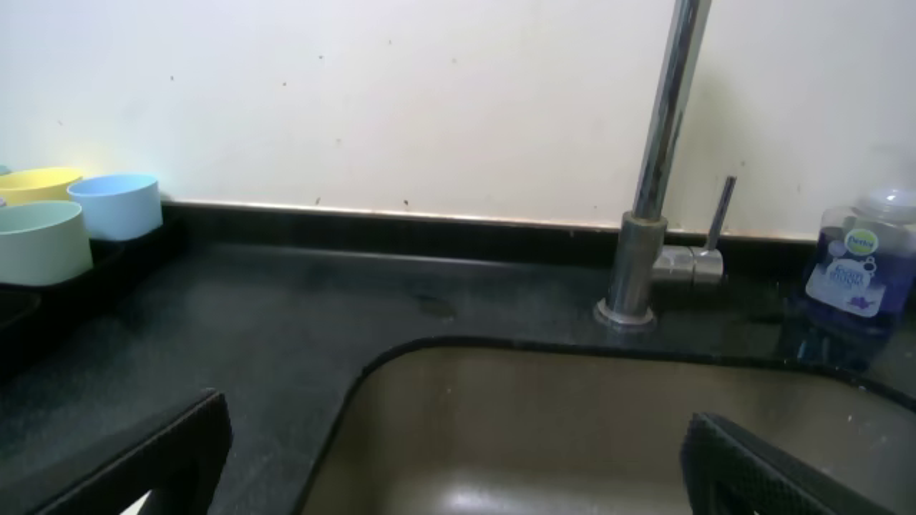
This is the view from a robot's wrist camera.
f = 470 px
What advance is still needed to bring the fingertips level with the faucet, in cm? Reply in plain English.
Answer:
28.9 centimeters.
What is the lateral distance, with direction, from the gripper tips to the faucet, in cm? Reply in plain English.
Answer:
Approximately 16.4 centimeters right.
